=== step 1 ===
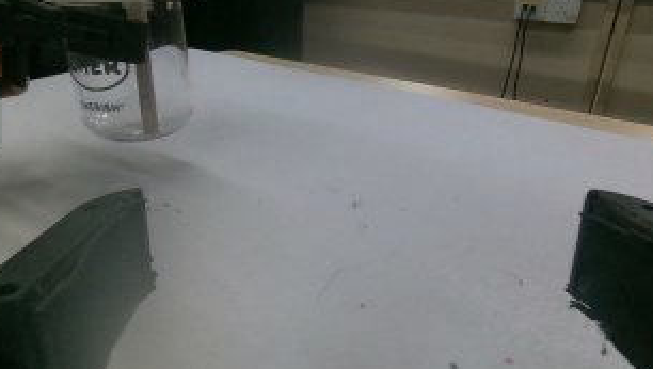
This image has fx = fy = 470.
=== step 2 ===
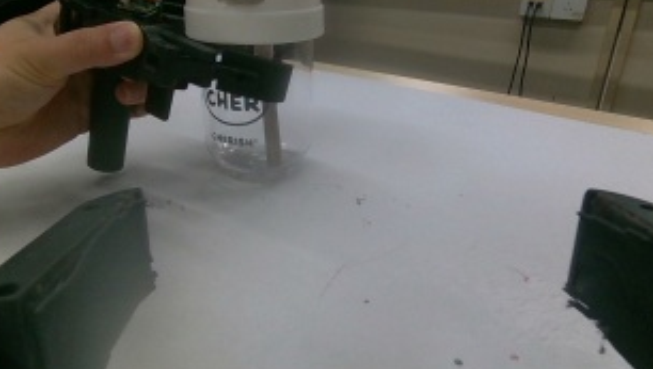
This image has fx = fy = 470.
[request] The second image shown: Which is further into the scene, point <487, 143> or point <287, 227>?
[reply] point <487, 143>
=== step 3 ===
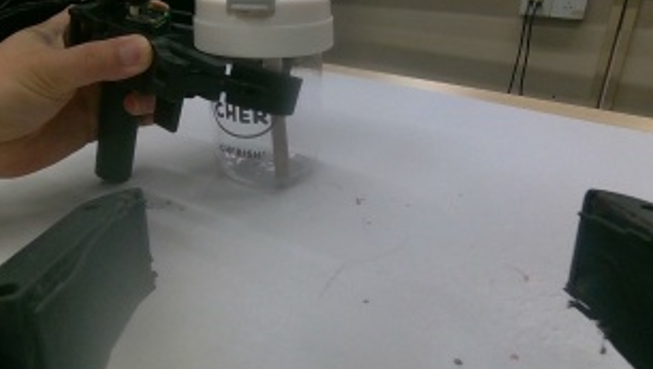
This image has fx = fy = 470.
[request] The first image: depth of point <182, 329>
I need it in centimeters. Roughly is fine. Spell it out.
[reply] twenty centimetres
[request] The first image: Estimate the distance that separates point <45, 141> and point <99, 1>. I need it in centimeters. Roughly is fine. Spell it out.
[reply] nineteen centimetres
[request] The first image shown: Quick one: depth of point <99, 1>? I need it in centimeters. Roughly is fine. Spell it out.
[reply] twenty-four centimetres
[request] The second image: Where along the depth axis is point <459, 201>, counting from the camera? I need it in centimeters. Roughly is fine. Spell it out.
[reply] twenty-eight centimetres
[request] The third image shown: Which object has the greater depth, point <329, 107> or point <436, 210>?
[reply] point <329, 107>
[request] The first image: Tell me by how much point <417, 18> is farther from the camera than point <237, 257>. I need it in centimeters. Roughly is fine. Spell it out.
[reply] one hundred thirty centimetres
